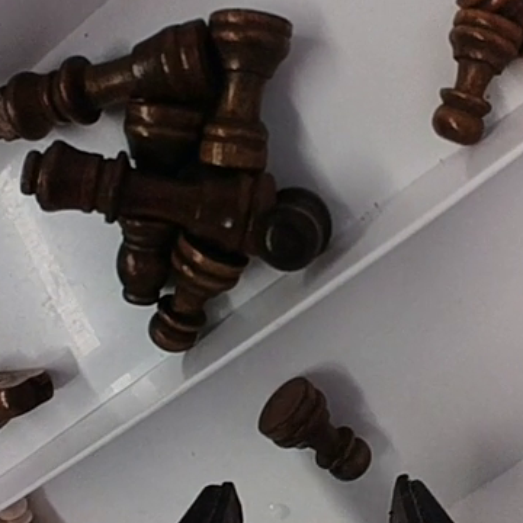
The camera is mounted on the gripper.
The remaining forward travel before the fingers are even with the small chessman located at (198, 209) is 2 centimetres.
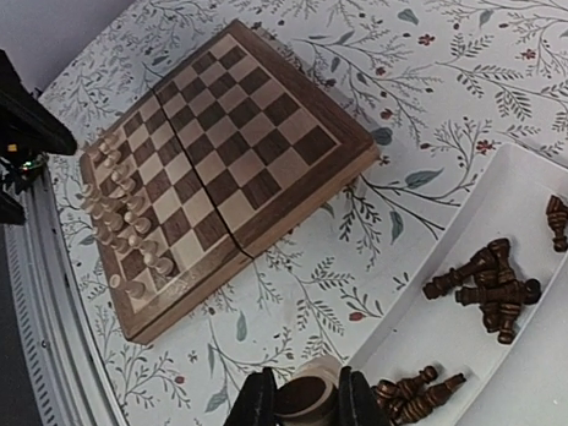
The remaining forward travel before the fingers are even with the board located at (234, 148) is 31 centimetres.
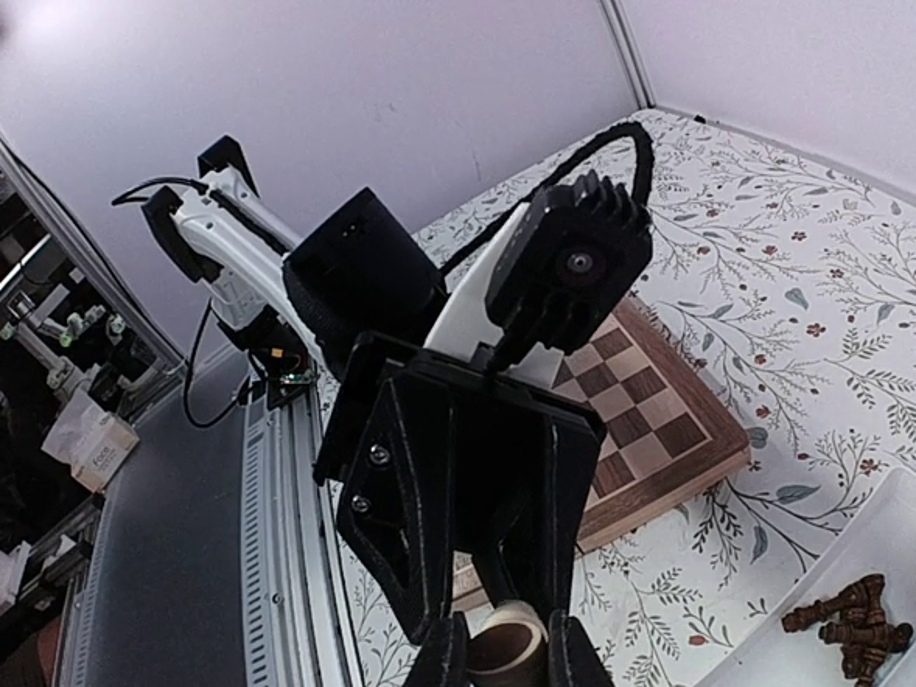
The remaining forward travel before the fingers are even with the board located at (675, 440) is 25 centimetres.
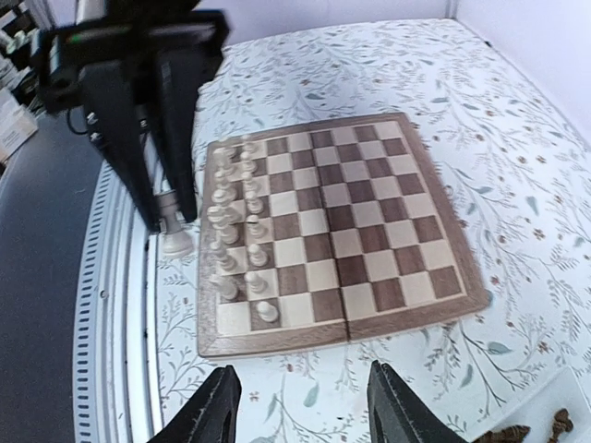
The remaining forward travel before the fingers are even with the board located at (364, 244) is 21 centimetres.
